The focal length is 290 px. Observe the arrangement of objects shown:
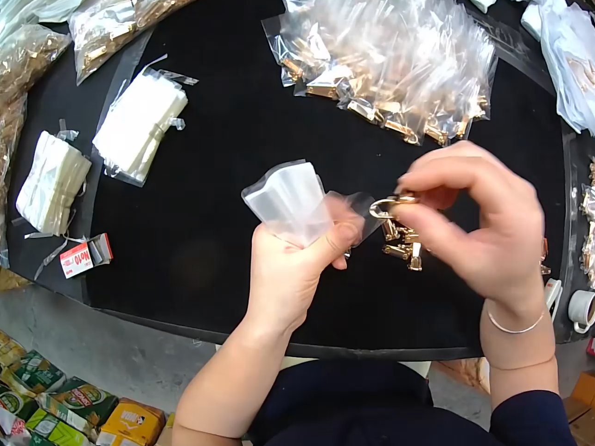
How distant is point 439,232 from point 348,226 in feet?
0.262

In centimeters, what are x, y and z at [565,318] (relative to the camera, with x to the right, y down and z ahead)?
(49.7, 18.1, 32.9)

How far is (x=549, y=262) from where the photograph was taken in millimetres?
331

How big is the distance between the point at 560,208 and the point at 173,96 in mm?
584

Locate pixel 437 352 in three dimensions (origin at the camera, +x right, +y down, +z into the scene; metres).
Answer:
(0.171, 0.163, 0.296)

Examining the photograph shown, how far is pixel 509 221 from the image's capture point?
0.115m

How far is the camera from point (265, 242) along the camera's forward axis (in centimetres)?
22.8

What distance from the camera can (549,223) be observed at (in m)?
0.333

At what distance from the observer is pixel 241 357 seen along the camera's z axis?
223mm

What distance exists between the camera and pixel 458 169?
0.125 m

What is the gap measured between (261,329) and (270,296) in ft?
0.095

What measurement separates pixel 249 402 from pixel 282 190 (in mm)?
211

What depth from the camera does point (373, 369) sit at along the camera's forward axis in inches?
13.57

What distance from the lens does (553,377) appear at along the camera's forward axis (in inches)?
6.92

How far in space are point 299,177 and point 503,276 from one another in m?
0.153

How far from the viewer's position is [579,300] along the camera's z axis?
304mm

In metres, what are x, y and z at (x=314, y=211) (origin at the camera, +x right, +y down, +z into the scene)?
(0.013, -0.009, 0.222)
